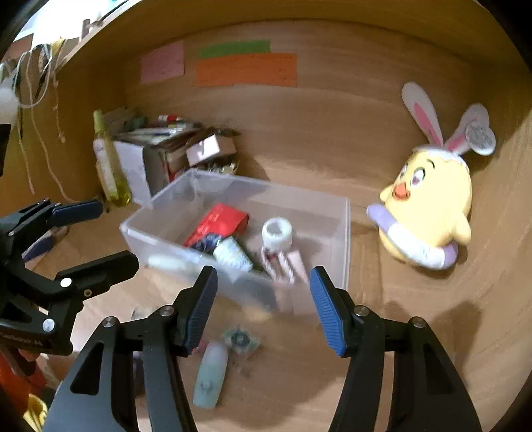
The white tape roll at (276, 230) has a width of 3.8 centimeters.
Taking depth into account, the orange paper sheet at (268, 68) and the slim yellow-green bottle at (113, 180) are 37.4 centimeters apart.
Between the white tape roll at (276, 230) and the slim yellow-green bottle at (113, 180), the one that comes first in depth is the white tape roll.
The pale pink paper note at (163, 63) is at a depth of 32.5 centimeters.
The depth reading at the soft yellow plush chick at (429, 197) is 18.9 centimeters.
